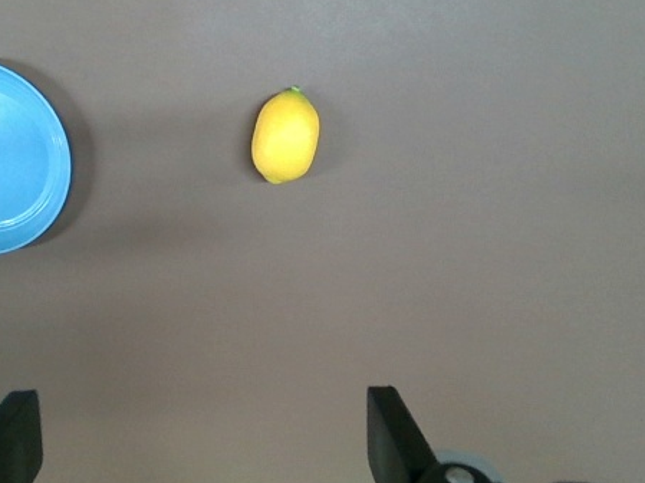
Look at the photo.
how should the end effector move to reach the lemon, relative to itself
A) right 5.4 cm, up 6.6 cm, forward 35.9 cm
B) left 5.4 cm, up 6.6 cm, forward 35.9 cm
C) right 5.4 cm, down 6.6 cm, forward 35.9 cm
D) left 5.4 cm, down 6.6 cm, forward 35.9 cm
=> A
